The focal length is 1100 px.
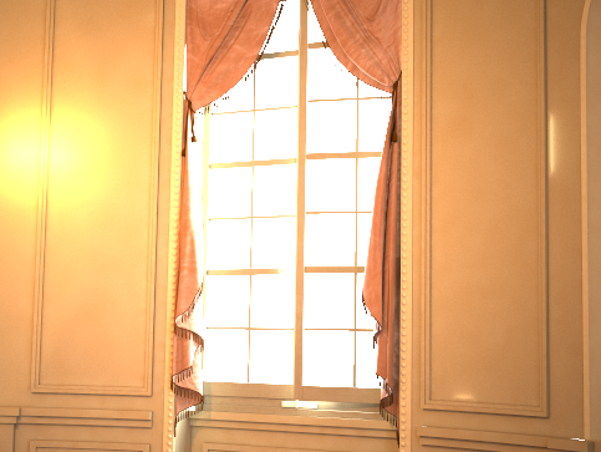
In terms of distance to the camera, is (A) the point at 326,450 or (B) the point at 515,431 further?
(A) the point at 326,450

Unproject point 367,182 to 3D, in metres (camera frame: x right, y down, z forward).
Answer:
(0.36, -0.23, 5.98)

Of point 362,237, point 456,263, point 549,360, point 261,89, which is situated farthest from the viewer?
point 261,89

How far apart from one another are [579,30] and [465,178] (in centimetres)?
88

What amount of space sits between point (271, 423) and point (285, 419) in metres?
0.10

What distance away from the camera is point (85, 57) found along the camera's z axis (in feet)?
20.9

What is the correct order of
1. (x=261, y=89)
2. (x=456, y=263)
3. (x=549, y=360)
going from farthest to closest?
(x=261, y=89) > (x=456, y=263) > (x=549, y=360)

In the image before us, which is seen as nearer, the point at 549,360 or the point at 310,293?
the point at 549,360

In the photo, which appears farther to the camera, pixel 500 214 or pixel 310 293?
pixel 310 293

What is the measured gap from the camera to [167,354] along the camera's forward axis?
6102 mm

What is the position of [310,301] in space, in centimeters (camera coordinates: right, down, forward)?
(5, 41, 598)

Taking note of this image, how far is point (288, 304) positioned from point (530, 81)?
1837 mm

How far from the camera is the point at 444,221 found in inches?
216

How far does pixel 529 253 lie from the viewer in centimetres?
514

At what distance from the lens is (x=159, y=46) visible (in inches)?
248

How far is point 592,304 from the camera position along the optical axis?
16.0ft

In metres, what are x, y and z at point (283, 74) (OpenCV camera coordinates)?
(-0.10, -0.87, 6.31)

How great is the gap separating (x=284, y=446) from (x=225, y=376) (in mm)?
524

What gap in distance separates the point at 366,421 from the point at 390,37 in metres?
2.01

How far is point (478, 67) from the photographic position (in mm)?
5441

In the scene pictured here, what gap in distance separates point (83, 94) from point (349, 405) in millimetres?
2331

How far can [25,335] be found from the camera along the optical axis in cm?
619

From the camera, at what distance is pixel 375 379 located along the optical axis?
18.3 feet
